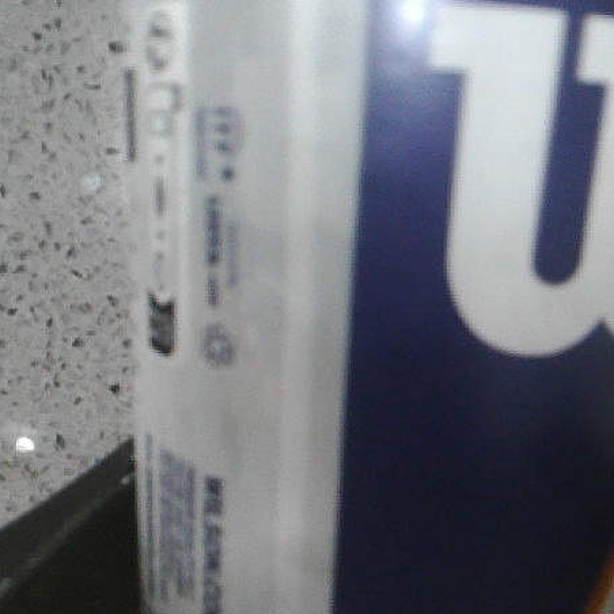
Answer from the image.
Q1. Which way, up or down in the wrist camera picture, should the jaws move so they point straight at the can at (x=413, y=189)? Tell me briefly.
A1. Should be up.

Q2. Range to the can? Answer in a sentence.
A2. The camera is 6.0 cm from the can.

